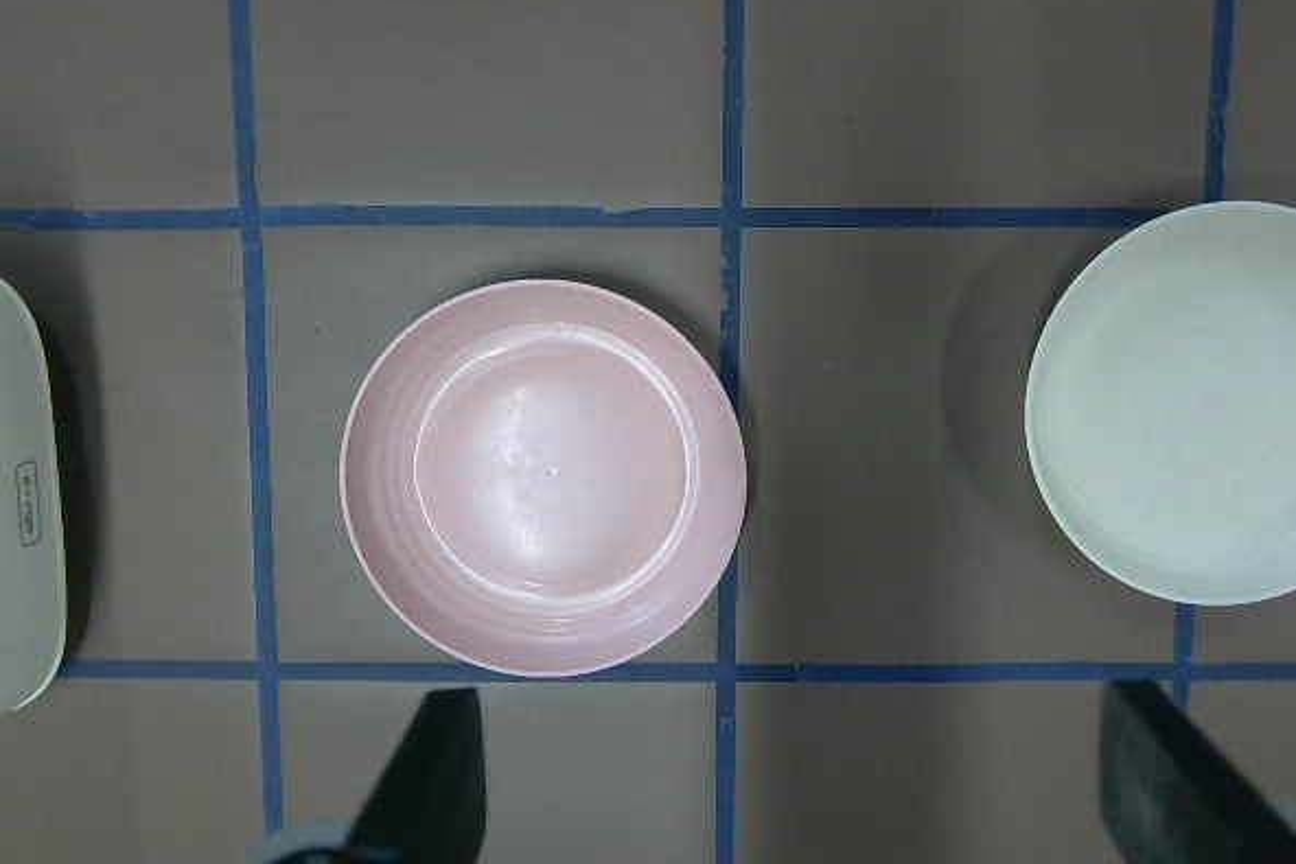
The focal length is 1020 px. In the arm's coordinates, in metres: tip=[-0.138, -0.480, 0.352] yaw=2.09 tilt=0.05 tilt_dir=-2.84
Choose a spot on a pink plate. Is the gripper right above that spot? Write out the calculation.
Pink plate: pixel (541, 449)
Where the gripper would land: (730, 410)
Offset right in the image ≈ -0.098 m
Offset up in the image ≈ -0.021 m
Image right, in the arm's axes = (cos(yaw), sin(yaw)) = (cos(2.09), sin(2.09)) = (-0.496, 0.868)
Image up, in the arm's axes = (-sin(yaw), cos(yaw)) = (-0.868, -0.496)
Move = offset right × image right + offset up × image up = -0.098 × (-0.496, 0.868) + (-0.021) × (-0.868, -0.496) = (0.067, -0.075) m
Target = tip + move = (-0.138, -0.480) + (0.067, -0.075) = (-0.071, -0.555) m
Distance to move = √(0.067² + (-0.075)²) = 0.101 m
Lined up (within 0.02 m)? 0.101 ≥ 0.02, so no
